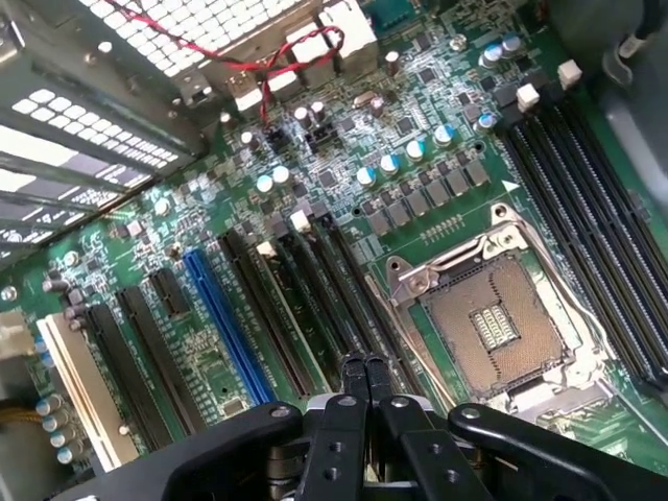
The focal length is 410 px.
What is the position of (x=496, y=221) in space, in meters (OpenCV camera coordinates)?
(0.078, -0.016, 0.195)

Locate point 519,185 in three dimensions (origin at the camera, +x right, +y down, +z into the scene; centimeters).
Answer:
(8.9, -3.3, 19.6)

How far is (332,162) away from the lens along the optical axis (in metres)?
0.206

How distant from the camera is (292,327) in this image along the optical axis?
20.7 centimetres

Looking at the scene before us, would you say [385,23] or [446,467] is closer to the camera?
[446,467]

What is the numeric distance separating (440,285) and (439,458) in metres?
0.122

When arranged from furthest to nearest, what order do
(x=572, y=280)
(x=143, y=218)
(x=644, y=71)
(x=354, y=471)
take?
(x=143, y=218) > (x=572, y=280) > (x=644, y=71) > (x=354, y=471)

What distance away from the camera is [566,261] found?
0.632ft

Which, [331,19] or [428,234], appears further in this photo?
[428,234]

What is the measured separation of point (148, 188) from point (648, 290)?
251mm

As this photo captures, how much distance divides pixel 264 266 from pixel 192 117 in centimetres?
8.3

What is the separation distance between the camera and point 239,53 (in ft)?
0.592

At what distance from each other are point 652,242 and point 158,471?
8.42 inches

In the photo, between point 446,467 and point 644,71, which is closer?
point 446,467

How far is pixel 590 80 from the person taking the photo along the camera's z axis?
0.189 m

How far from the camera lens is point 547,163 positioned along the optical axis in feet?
0.620

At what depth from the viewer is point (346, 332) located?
0.200m

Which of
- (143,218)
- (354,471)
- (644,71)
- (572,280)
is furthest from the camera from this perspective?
(143,218)

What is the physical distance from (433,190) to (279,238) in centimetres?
7.6

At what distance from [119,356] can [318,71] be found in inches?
6.82

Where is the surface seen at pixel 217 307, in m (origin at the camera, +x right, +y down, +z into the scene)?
(-0.057, 0.026, 0.201)

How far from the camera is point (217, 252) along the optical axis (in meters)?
0.213

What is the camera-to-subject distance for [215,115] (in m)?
0.208
